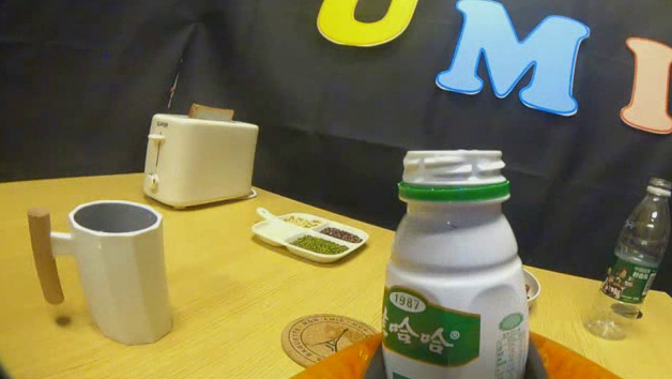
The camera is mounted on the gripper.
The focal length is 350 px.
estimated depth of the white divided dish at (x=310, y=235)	65.3 centimetres
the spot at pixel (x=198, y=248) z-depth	52.3 centimetres
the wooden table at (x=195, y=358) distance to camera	24.9 centimetres
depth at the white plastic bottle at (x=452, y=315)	9.5 centimetres
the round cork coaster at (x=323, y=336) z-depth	32.2 centimetres
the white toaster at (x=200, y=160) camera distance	78.4 centimetres
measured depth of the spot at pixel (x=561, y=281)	53.3 centimetres
